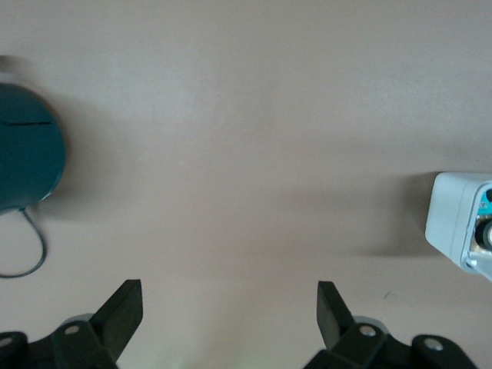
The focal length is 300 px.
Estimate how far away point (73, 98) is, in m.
0.54
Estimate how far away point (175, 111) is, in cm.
54.2
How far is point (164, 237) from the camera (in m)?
0.60
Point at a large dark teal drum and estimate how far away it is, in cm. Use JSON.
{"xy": [31, 140], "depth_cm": 47.4}
